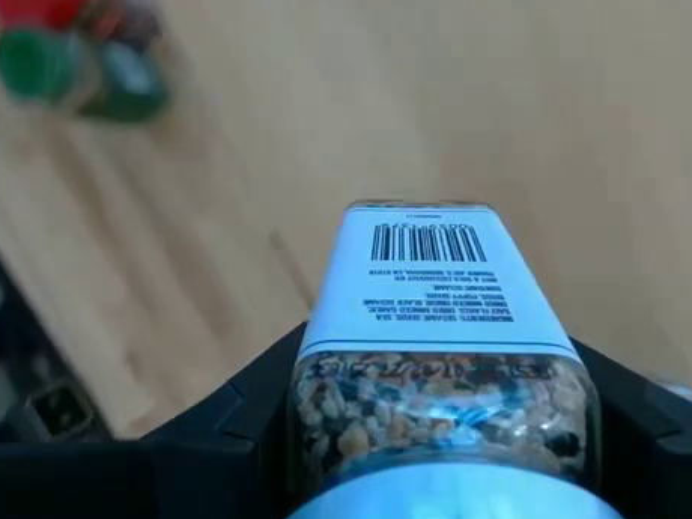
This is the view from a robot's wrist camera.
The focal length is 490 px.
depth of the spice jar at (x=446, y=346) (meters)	0.070
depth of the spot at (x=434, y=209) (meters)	0.123
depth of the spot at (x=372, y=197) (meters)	0.211
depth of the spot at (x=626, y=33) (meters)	0.176
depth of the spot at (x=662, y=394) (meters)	0.068
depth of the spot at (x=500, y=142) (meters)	0.193
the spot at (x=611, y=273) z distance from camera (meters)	0.189
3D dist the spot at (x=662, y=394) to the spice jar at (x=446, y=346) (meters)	0.032
